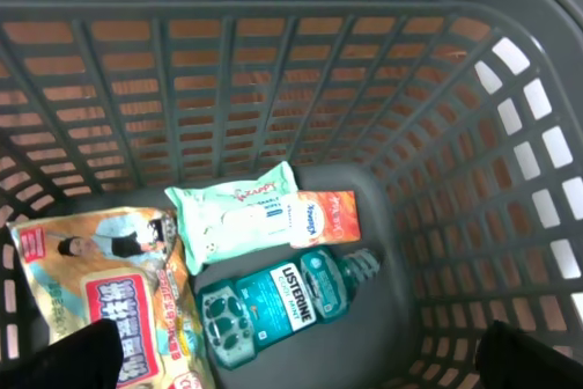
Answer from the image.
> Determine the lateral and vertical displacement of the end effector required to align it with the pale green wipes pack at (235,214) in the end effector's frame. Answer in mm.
Left 60 millimetres; down 90 millimetres.
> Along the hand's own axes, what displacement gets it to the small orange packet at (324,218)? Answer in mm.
Right 26 millimetres; down 100 millimetres; forward 261 millimetres.
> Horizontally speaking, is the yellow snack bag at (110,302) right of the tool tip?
No.
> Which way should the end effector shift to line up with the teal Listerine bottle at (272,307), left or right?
Left.
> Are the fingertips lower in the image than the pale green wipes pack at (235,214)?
Yes.
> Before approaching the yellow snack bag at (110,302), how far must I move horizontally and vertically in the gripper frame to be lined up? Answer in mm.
Left 147 millimetres; down 123 millimetres.
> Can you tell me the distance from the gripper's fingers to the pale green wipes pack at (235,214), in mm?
Around 269 millimetres.
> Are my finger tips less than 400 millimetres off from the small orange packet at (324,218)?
Yes.
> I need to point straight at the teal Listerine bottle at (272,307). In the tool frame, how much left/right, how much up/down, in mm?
Left 23 millimetres; down 154 millimetres.
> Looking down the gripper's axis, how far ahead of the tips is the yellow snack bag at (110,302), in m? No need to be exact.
Around 0.16 metres.
